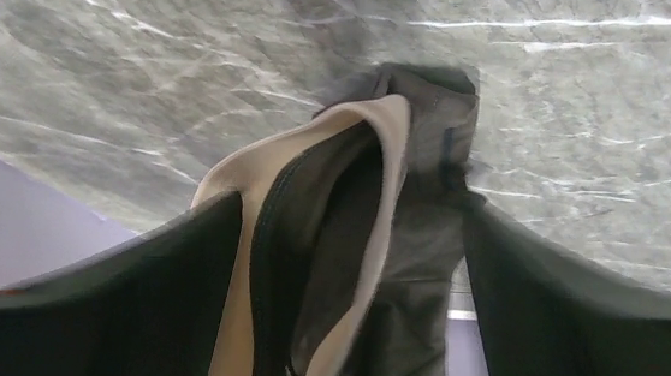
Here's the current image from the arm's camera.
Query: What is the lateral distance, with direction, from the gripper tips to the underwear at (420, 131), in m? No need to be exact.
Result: right 0.03
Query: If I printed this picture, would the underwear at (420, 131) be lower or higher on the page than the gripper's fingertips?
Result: higher
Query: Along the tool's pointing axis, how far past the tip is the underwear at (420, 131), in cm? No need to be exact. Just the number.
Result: 7
